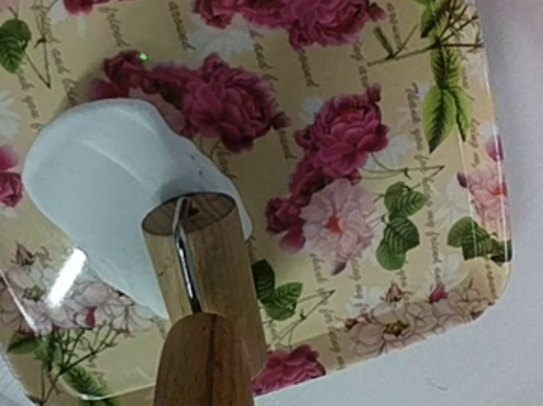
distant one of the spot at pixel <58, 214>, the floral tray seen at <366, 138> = the floral tray seen at <366, 138>
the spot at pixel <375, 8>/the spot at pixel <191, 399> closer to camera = the spot at pixel <191, 399>
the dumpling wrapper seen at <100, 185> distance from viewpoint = 15.9 cm
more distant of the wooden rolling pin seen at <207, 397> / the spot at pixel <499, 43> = the spot at pixel <499, 43>
